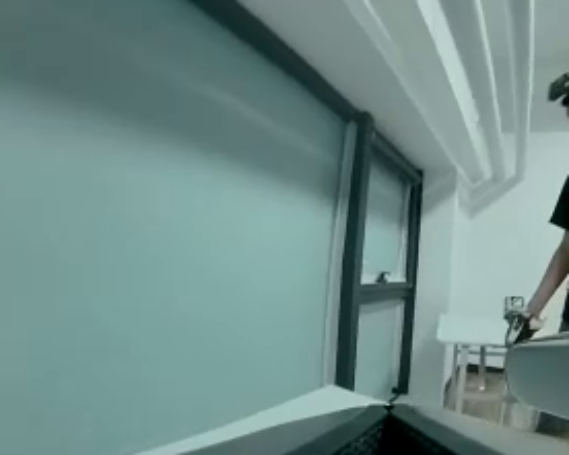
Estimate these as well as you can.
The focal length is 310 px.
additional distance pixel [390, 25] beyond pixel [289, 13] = 15.1 cm
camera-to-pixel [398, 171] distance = 193.6 cm
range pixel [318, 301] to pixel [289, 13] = 107.7 cm
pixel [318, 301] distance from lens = 132.7 cm
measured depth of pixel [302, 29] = 96.2 cm
